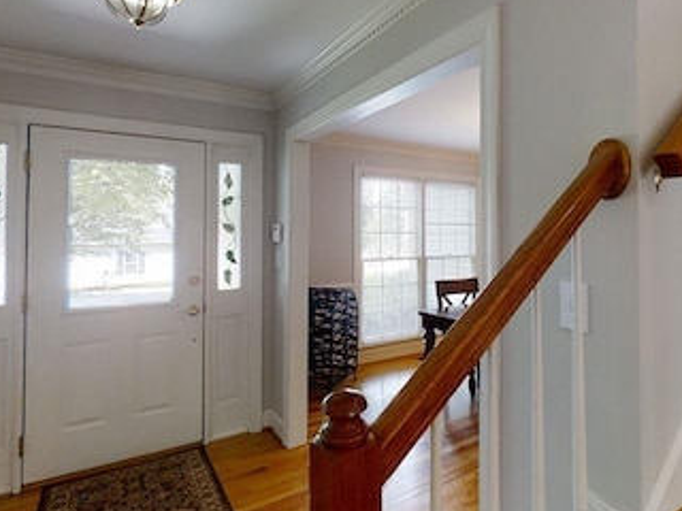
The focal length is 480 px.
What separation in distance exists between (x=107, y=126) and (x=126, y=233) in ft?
2.10

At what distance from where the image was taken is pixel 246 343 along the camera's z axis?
11.5 feet

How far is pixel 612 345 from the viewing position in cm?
100

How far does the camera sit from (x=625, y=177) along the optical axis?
2.98 ft

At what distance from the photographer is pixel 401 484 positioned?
2719 millimetres

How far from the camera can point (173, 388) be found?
10.8 feet

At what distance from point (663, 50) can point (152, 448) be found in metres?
3.37

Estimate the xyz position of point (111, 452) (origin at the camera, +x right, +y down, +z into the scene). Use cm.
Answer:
(-128, 113, 318)

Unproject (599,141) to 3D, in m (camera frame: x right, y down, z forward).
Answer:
(0.61, -0.27, 1.01)

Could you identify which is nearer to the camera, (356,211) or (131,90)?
(131,90)

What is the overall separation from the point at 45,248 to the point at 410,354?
3.64 meters

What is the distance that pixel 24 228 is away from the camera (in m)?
2.91

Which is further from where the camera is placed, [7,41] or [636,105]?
[7,41]

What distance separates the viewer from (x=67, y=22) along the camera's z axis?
2.40 meters

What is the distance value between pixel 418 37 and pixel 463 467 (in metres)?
2.36

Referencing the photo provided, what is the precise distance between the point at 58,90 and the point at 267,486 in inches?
98.6

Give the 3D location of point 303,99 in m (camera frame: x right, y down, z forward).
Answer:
(-0.20, -0.98, 2.98)

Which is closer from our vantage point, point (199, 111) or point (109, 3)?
point (109, 3)

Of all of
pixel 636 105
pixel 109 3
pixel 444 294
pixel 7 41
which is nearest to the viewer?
pixel 636 105

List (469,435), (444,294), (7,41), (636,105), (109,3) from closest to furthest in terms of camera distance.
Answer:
1. (636,105)
2. (109,3)
3. (7,41)
4. (469,435)
5. (444,294)

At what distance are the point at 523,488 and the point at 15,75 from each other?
319cm

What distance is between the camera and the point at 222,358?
3.45 m

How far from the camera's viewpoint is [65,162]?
298 cm
